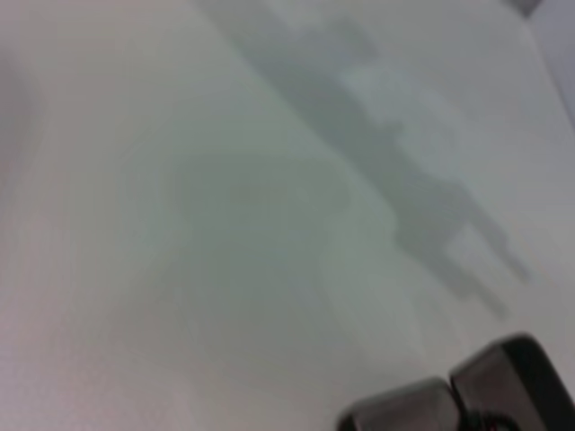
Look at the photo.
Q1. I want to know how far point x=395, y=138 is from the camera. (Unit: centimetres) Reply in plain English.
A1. Roughly 40.5 centimetres.

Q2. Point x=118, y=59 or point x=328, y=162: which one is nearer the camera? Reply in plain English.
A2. Point x=118, y=59, I think.

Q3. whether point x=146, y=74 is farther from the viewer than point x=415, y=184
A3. Nope

